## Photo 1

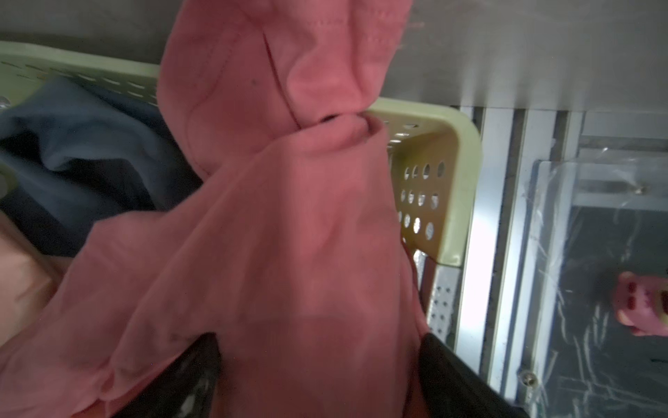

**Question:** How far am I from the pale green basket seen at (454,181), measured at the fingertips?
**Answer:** 3.5 inches

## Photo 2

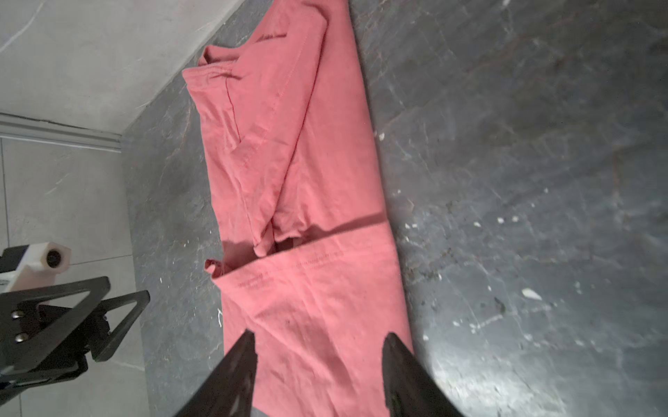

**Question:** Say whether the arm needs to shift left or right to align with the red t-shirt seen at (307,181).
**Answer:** left

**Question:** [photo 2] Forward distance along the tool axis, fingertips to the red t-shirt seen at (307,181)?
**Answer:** 6.5 inches

